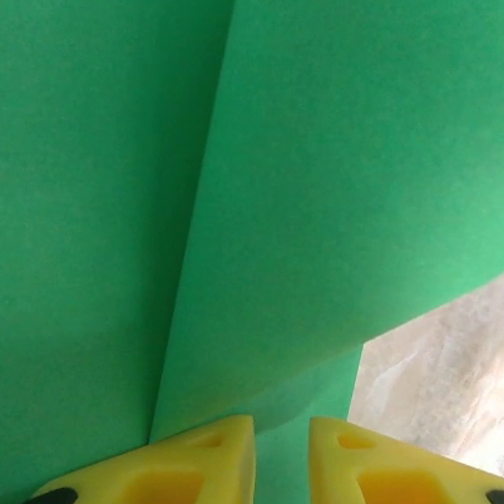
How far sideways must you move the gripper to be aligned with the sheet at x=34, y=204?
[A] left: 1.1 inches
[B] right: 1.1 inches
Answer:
[A]
